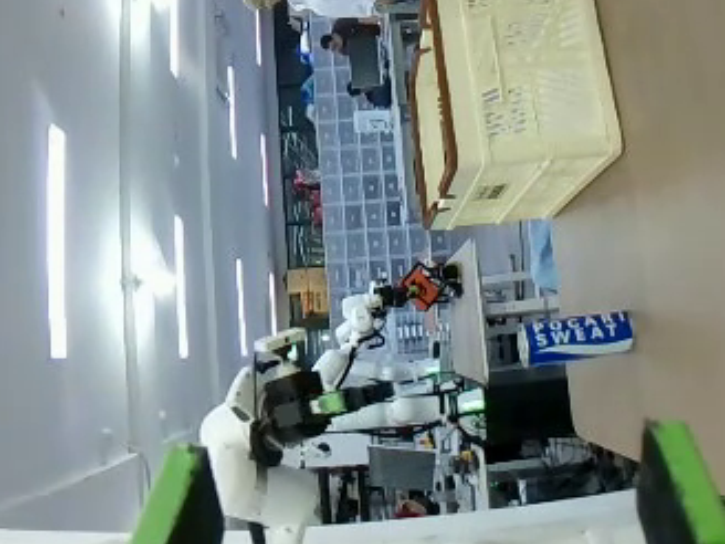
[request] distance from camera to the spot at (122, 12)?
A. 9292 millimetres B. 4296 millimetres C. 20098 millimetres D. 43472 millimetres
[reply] B
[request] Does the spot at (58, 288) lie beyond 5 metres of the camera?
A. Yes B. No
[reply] B
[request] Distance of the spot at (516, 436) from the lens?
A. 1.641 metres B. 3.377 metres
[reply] B
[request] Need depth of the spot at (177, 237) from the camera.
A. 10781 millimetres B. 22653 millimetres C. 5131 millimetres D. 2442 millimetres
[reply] C
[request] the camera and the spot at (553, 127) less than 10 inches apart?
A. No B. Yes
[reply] A
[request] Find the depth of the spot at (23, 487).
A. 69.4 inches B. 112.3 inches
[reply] B
